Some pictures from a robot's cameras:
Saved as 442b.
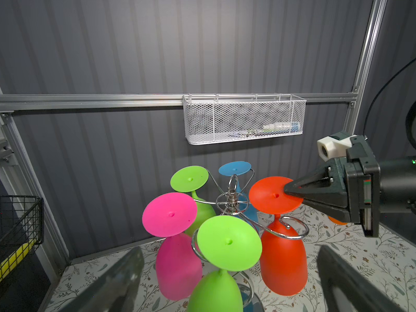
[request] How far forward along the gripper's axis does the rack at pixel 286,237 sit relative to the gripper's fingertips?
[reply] 119 millimetres
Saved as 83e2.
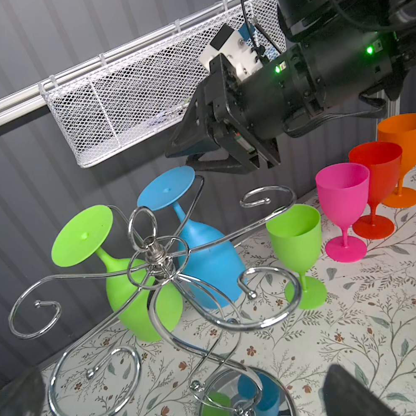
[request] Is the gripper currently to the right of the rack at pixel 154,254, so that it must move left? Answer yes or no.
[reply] Yes
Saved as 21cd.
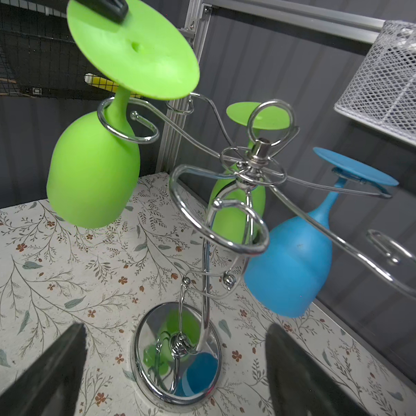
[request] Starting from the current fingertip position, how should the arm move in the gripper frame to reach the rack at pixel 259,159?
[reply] 72 millimetres right; 30 millimetres up; 127 millimetres forward
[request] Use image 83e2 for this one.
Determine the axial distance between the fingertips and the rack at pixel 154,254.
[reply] 139 millimetres
